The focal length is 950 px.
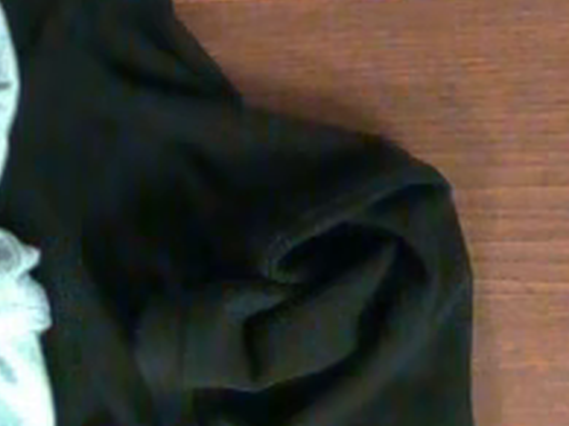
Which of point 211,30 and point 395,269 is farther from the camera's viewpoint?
point 211,30

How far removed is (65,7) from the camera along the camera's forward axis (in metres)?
0.302

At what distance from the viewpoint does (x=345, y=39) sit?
315 millimetres

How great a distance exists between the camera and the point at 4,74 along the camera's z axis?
0.297 metres

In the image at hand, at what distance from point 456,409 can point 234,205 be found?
9.4cm

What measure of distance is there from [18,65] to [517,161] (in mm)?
166

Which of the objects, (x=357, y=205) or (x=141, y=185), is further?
(x=141, y=185)

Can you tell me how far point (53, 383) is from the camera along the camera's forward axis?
31.0 centimetres

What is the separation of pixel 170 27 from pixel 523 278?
0.142m

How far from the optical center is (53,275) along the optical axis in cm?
30.1

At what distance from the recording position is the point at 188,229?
1.013 feet

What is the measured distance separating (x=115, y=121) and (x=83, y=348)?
0.073 meters

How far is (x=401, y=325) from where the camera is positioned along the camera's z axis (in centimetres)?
28.6

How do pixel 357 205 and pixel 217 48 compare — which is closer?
pixel 357 205

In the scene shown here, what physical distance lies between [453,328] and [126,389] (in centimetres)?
10.3

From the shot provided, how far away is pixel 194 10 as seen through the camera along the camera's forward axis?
0.317 m

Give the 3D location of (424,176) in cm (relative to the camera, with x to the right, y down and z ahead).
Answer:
(4.3, -1.2, 29.3)

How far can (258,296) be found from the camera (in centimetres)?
28.1

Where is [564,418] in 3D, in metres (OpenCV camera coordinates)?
(0.091, 0.066, 0.318)

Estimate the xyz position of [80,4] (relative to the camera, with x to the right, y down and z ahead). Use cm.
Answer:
(-6.7, -6.8, 30.2)

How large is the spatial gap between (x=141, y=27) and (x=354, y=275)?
0.106 metres
